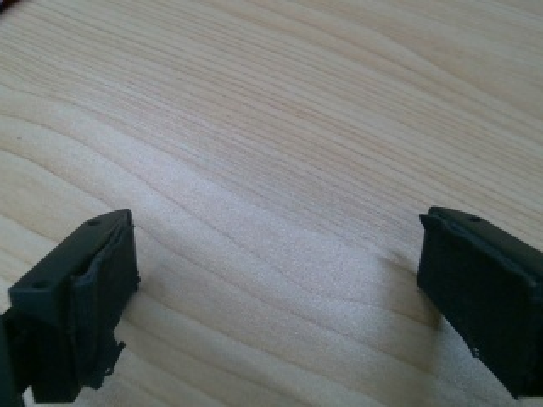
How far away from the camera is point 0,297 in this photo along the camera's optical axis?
3.79 inches

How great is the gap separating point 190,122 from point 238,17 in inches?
2.40

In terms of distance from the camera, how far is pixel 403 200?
11.9 cm

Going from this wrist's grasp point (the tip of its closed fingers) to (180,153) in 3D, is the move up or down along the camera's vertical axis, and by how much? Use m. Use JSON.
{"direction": "up", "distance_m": 0.023}

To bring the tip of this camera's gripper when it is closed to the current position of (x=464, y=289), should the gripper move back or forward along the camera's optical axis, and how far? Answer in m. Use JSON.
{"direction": "back", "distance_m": 0.036}

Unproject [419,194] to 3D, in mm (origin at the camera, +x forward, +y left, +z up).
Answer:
(121, -47, 3)

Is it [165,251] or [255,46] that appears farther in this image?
[255,46]

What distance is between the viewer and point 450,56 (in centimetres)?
15.3

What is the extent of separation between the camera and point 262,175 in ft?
0.396

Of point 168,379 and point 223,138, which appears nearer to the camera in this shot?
point 168,379

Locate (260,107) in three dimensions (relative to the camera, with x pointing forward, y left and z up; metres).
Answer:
(0.134, 0.004, 0.035)

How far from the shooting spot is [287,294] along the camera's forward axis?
0.337 ft

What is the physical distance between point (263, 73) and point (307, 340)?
0.098 metres

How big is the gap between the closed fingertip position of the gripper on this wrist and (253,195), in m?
0.012

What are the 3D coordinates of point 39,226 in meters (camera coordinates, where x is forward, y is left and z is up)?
(0.107, 0.070, -0.007)

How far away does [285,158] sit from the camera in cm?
12.4

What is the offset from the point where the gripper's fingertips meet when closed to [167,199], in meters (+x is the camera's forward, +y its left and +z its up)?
(0.001, 0.034, 0.008)

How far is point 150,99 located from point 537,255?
0.122 m

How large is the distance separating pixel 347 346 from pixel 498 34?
5.81 inches

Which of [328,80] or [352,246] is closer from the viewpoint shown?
[352,246]

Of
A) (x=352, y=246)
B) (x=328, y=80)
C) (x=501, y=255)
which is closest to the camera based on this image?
(x=501, y=255)

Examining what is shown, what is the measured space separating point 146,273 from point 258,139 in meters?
0.058

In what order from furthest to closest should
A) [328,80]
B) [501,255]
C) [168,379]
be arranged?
[328,80] → [168,379] → [501,255]

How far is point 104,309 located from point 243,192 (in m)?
0.060

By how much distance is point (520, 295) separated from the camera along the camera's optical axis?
0.208ft

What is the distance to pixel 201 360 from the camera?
3.66 inches

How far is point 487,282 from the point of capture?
71mm
